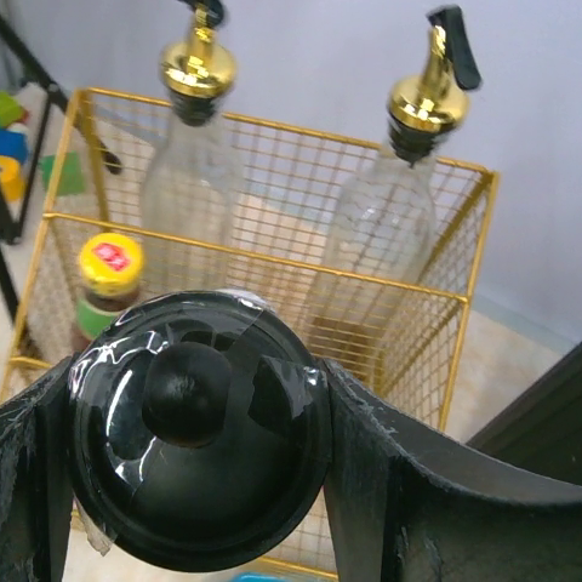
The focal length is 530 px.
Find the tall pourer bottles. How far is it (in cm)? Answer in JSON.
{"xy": [195, 157], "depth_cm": 27.8}
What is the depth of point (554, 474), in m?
0.268
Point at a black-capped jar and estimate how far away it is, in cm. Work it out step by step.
Location: (200, 479)
Edge pixels: (71, 439), (330, 423)
Size in pixels = √((330 - 71)² + (439 - 423)²) = 259 px
Real size ≈ 5.7 cm
Depth = focal length · real size / size in pixels = 530 · 5.7 / 259 = 11.7 cm
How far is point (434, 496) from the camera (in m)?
0.068
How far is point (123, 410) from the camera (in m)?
0.112
